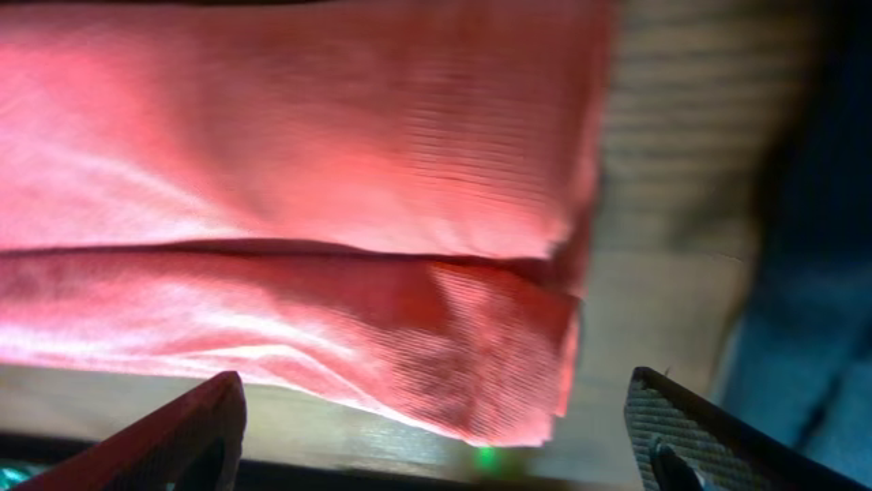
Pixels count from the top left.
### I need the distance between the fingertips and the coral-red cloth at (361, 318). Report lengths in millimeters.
around 24 mm

